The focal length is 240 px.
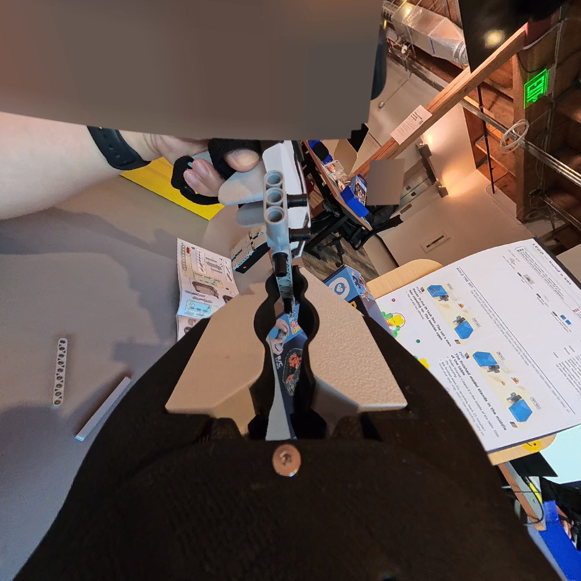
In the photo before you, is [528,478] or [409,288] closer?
[409,288]

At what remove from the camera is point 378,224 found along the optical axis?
2979 mm

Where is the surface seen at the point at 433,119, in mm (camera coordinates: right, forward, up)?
(1772, 3015, 2113)

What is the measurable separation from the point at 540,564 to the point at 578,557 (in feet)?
6.431

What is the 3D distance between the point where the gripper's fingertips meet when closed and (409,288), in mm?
395

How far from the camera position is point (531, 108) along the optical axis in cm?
321.5

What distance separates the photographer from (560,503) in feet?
4.721

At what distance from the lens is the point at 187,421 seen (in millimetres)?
61

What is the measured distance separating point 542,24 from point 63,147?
432.4 cm

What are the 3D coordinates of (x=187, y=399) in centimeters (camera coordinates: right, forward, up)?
(-2.8, 6.6, -3.0)

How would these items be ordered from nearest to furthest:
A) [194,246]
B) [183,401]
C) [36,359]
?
[183,401] < [36,359] < [194,246]

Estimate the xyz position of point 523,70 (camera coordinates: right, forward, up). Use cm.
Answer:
(270.3, 283.3, 256.2)

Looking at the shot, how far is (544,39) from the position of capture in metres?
2.565

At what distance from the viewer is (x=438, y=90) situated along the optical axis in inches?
195.22

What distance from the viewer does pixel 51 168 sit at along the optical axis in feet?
0.745

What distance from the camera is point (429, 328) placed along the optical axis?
44.1 cm

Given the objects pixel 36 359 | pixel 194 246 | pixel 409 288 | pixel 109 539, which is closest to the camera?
pixel 109 539

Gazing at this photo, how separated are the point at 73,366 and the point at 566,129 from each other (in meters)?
6.095

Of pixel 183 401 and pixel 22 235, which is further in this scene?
pixel 22 235

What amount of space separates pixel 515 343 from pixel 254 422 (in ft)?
1.432

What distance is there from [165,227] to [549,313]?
70.2 centimetres

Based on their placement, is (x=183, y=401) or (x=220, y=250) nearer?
(x=183, y=401)

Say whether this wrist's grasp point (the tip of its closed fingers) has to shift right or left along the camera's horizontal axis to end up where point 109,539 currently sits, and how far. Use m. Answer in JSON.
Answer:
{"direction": "left", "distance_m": 0.028}

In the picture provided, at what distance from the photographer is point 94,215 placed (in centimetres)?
38.7

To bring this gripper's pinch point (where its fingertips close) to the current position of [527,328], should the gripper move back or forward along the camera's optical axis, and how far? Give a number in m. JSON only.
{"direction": "forward", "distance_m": 0.245}

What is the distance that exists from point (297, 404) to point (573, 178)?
4.943 meters

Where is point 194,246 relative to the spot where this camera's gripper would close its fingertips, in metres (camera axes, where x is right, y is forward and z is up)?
(-0.201, 0.359, 0.079)
